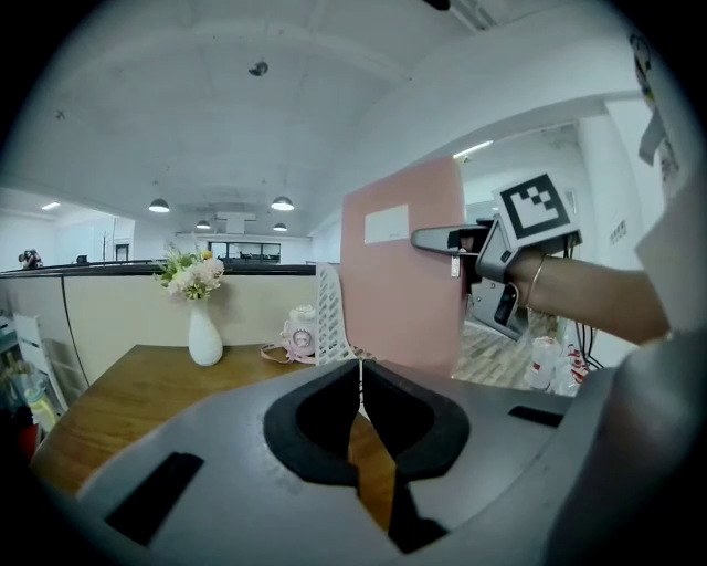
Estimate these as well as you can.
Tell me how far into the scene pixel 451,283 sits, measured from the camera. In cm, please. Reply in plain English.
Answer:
Relative to the camera, pixel 451,283 sits at a depth of 19.5 cm.
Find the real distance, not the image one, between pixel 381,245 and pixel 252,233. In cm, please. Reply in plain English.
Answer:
Between pixel 381,245 and pixel 252,233, the distance is 631.0 cm.
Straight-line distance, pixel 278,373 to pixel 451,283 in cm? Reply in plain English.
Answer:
The distance of pixel 278,373 from pixel 451,283 is about 46.5 cm.
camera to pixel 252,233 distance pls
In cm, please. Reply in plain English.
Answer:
The scene depth at pixel 252,233 is 512.2 cm.
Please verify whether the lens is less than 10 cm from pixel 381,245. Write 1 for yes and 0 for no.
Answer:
0
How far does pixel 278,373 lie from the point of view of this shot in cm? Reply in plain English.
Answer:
From the look of it, pixel 278,373 is 39.8 cm from the camera.
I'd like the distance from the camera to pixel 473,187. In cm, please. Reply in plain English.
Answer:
From where the picture was taken, pixel 473,187 is about 261.7 cm away.
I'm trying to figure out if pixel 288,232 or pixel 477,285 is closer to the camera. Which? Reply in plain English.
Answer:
From the camera's viewpoint, the closer of pixel 288,232 and pixel 477,285 is pixel 477,285.
